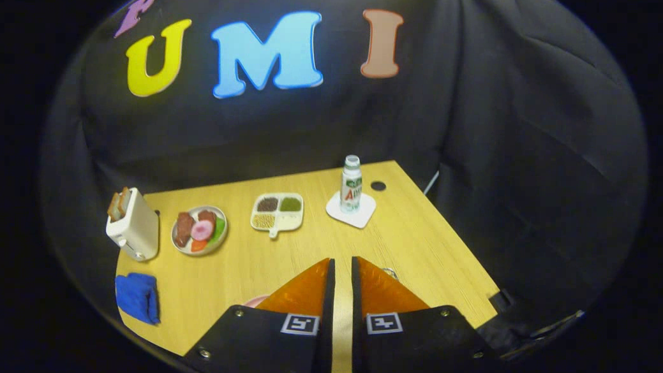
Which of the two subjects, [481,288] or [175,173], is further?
[175,173]

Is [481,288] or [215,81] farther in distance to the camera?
[215,81]

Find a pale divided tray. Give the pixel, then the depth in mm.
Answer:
(277, 213), 611 mm

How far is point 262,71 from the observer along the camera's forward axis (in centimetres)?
52.5

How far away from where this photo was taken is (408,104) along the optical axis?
73.2cm

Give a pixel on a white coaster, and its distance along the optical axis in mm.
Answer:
(362, 213), 646 mm

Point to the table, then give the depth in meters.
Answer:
(418, 247), 0.539 meters

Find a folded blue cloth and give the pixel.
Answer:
(138,297)

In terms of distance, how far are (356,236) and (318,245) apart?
0.11 meters

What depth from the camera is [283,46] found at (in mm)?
484

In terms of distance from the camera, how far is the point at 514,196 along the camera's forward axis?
0.54 metres

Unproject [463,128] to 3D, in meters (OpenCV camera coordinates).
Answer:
(0.557, -0.276, 0.707)

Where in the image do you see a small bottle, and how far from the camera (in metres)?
[351, 183], 0.551 metres

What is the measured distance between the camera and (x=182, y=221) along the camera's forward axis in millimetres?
516

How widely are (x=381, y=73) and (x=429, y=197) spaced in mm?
729

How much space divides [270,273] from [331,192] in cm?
39.8

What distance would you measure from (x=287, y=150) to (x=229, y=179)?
0.27 m

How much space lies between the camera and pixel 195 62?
1.368 feet

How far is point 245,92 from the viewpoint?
21.80 inches

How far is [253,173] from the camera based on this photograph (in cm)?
75.7

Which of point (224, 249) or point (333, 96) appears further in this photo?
point (333, 96)

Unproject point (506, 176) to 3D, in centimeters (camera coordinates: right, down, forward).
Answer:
(65.3, -3.1, 56.2)

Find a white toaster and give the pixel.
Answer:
(136, 227)
